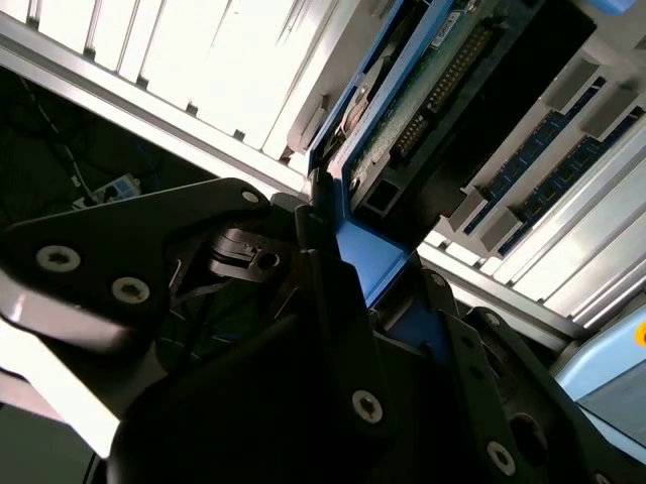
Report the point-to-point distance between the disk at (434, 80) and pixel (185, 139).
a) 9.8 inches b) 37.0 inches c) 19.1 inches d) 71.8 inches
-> a
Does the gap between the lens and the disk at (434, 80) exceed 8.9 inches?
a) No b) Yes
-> a
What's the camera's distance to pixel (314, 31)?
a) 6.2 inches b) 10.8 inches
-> b
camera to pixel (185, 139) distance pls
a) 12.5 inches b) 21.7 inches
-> a
